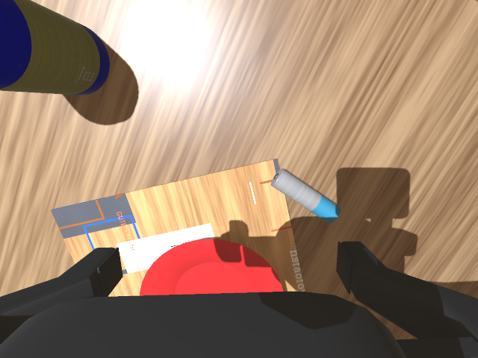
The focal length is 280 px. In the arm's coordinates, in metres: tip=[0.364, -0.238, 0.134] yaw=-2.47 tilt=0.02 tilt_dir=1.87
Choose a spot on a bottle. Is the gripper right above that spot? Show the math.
Bottle: pixel (19, 48)
Going straight down, the gripper lands at: (242, 175)
Gap right in the picture ~ -0.107 m
Gap up in the picture ~ 0.092 m
Picture right, in the arm's axes = (cos(yaw), sin(yaw)) = (cos(-2.47), sin(-2.47)) = (-0.783, -0.622)
Picture up, in the arm's axes = (-sin(yaw), cos(yaw)) = (0.622, -0.783)
Move = gap right * picture right + gap up * picture up = -0.107 * (-0.783, -0.622) + 0.092 * (0.622, -0.783) = (0.141, -0.005) m
Goal = tip + move = (0.364, -0.238) + (0.141, -0.005) = (0.505, -0.243) m
Distance to move = sqrt(0.141**2 + (-0.005)**2) = 0.141 m
Lined up (within 0.02 m)? 0.141 >= 0.02, so no
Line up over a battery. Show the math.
Battery: pixel (305, 196)
Going straight down, the gripper lands at: (242, 175)
Gap right in the picture ~ 0.055 m
Gap up in the picture ~ -0.016 m
Picture right, in the arm's axes = (cos(yaw), sin(yaw)) = (cos(-2.47), sin(-2.47)) = (-0.783, -0.622)
Picture up, in the arm's axes = (-sin(yaw), cos(yaw)) = (0.622, -0.783)
Move = gap right * picture right + gap up * picture up = 0.055 * (-0.783, -0.622) + (-0.016) * (0.622, -0.783) = (-0.053, -0.022) m
Goal = tip + move = (0.364, -0.238) + (-0.053, -0.022) = (0.311, -0.260) m
Distance to move = sqrt((-0.053)**2 + (-0.022)**2) = 0.057 m
Lined up before the move (within 0.02 m)? 0.057 >= 0.02, so no
